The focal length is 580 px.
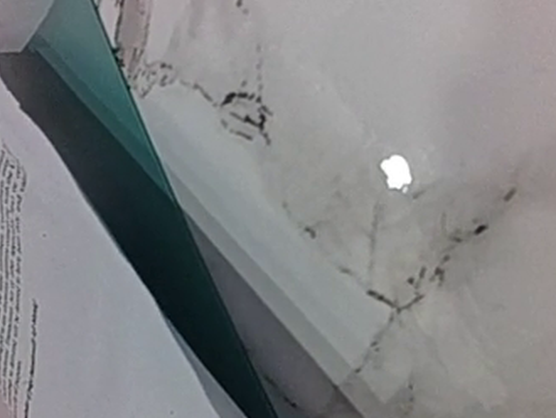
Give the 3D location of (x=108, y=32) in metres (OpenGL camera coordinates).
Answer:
(-0.039, 0.041, -0.124)

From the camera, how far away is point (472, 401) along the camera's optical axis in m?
0.068

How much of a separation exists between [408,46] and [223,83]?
1.55 inches

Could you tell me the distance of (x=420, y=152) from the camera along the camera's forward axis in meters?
0.064

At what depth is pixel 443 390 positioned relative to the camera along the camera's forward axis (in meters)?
0.072

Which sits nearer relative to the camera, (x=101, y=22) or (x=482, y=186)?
(x=482, y=186)

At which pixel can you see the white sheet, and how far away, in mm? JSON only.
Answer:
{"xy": [103, 401], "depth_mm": 153}

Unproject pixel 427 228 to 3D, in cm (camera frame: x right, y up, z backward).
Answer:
(1.8, -0.2, -6.7)

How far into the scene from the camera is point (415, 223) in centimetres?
6.8

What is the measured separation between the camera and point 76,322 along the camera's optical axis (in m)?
0.155

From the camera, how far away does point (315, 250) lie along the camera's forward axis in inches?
3.38

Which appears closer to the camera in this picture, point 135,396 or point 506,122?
point 506,122

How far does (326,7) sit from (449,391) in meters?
0.052

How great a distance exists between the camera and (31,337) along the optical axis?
0.179 metres

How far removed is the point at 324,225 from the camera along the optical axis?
0.083 m

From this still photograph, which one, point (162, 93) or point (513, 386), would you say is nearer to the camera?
point (513, 386)

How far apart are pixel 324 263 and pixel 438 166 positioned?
0.029 meters

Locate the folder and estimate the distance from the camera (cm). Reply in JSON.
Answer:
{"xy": [130, 199], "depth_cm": 14.0}

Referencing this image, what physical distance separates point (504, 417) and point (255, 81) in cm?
5.9
